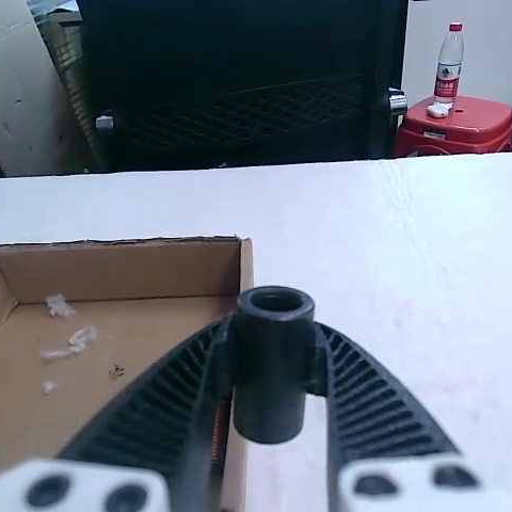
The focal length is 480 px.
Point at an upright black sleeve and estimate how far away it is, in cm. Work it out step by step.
Position in the image: (274, 357)
Edges: (274, 286), (274, 444)
Apparent size = 444 - 286 = 158 px
Physical size: about 4.3 cm
Distance = focal length * physical size / apparent size = 480 * 4.3 / 158 = 13.1 cm
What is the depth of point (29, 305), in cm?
31.8
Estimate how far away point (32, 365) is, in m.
0.27
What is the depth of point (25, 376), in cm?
26.7
